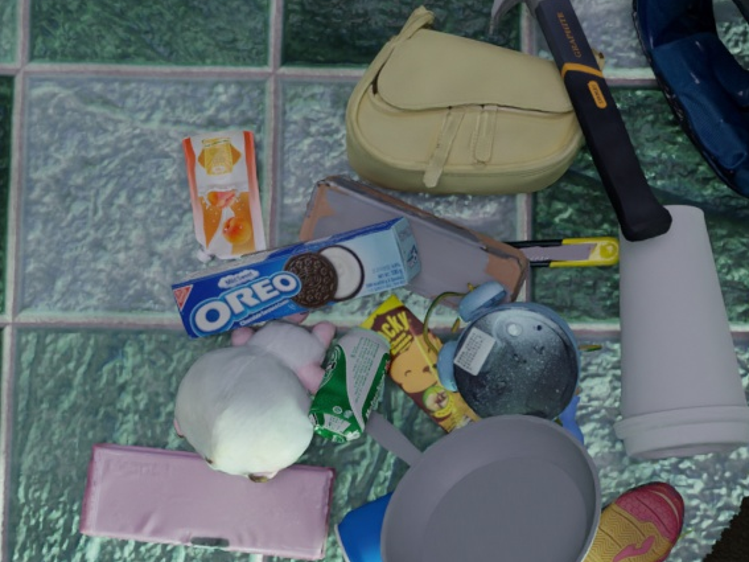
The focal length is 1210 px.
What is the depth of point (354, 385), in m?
1.087
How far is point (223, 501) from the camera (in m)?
1.137
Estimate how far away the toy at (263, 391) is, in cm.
113.6
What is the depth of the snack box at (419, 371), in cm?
116.8
